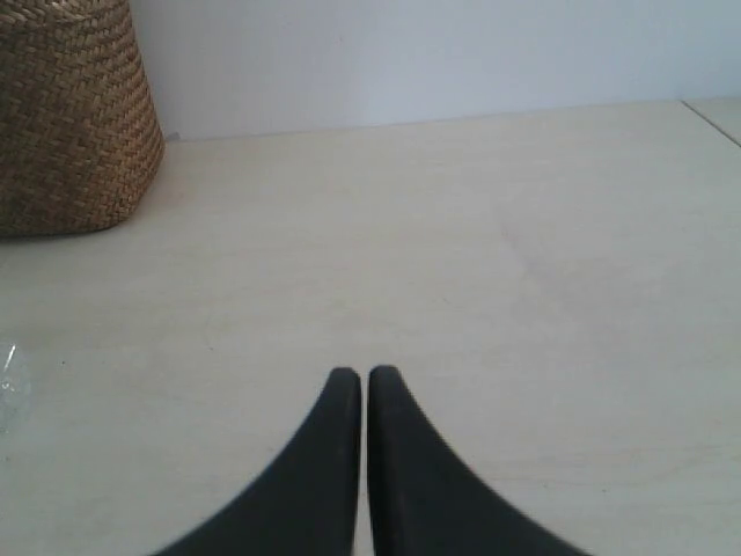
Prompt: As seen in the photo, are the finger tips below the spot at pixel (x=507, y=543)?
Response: No

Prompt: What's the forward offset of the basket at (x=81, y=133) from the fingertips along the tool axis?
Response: 37.5 centimeters

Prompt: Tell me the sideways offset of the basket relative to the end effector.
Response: Left: 22.9 centimeters

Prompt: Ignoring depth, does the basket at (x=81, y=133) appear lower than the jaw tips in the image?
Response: No

